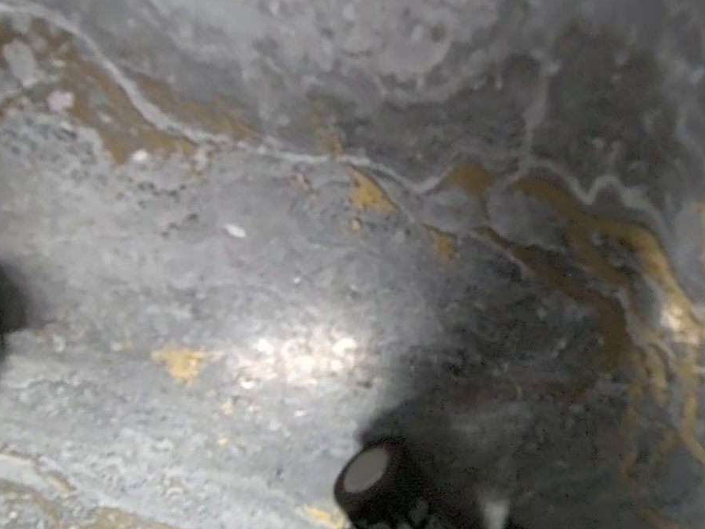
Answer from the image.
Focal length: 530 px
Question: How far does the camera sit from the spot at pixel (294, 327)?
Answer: 91 mm

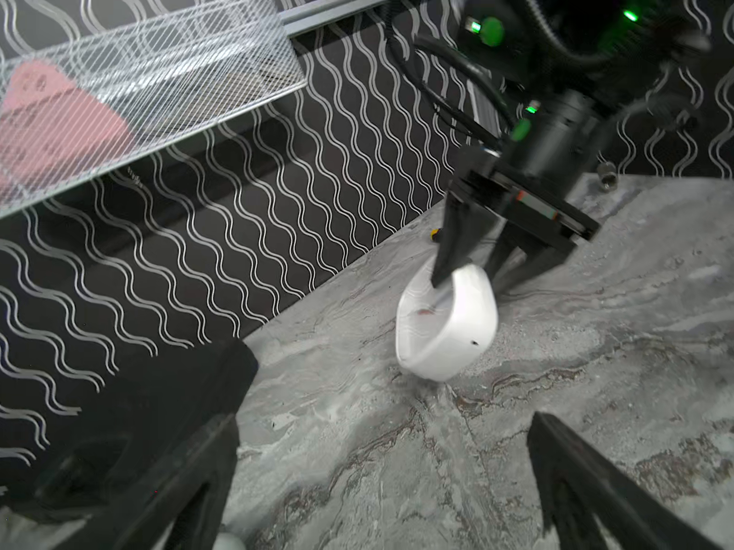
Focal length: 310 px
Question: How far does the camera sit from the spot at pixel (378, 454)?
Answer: 305 mm

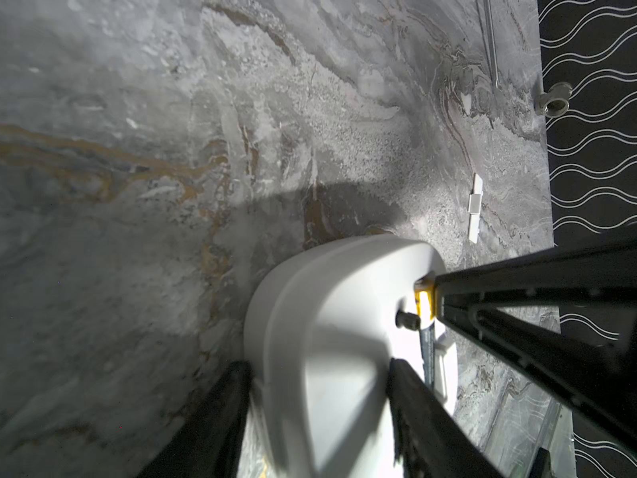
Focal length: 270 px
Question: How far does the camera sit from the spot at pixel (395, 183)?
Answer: 143 mm

